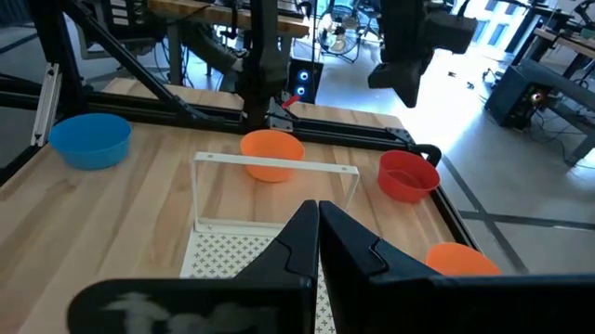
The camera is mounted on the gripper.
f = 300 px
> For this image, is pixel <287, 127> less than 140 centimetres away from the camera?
yes
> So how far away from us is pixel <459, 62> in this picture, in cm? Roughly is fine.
It's about 456 centimetres away.
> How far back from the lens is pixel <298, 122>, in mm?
Depth: 699 millimetres.
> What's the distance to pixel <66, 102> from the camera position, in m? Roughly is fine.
Its depth is about 0.58 metres.
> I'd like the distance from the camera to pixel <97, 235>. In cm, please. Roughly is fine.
Estimated at 41 centimetres.
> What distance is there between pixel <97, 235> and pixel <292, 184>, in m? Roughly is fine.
About 0.31 metres.
